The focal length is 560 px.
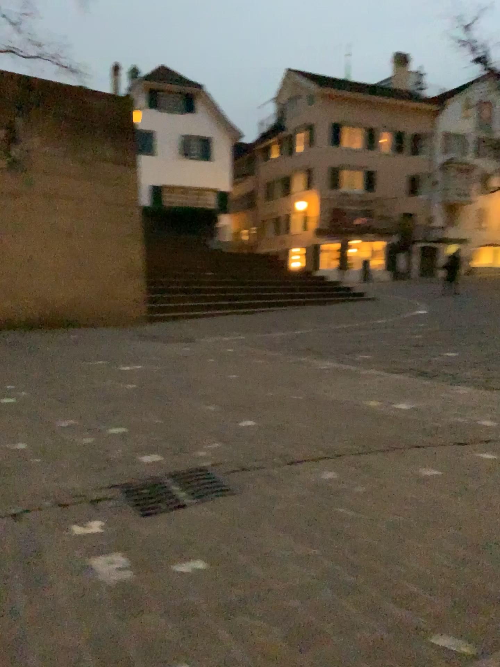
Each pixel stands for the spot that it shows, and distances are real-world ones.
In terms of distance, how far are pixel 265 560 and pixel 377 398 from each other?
2.54m

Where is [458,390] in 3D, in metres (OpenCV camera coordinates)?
(1.66, 0.51, 4.41)

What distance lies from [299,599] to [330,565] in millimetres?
226

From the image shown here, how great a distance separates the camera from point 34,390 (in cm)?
416

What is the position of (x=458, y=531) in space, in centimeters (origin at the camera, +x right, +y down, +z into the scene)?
(74, 72, 196)

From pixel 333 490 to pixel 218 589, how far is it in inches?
37.2

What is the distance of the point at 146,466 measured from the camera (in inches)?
111

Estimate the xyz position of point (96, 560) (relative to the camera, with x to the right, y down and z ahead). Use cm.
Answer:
(-50, 76, 181)

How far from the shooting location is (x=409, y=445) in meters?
3.06

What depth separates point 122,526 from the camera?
212cm

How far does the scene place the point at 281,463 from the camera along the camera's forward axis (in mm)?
2824

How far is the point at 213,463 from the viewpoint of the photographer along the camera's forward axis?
2.86 metres

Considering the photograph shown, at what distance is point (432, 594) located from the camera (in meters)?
1.55

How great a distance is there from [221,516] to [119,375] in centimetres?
272

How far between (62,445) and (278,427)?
4.20 ft

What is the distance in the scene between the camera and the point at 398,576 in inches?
65.3

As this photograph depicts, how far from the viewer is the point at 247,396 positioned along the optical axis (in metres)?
4.20

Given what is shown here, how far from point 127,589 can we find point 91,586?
11 centimetres
